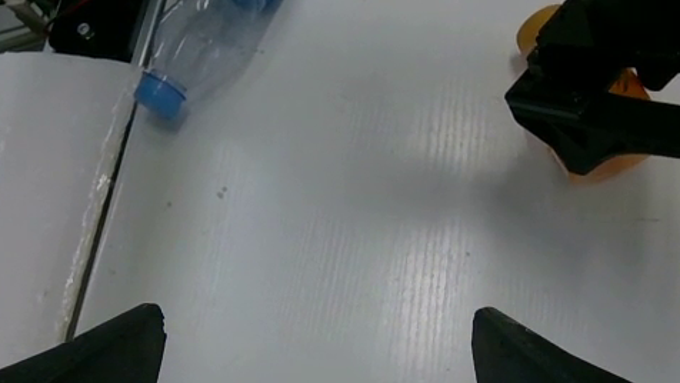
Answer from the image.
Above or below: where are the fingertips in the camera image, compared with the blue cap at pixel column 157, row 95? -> The fingertips appear below the blue cap at pixel column 157, row 95 in the camera image.
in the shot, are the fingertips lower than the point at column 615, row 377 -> No.
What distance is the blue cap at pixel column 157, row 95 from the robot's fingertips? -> 0.302 m away.
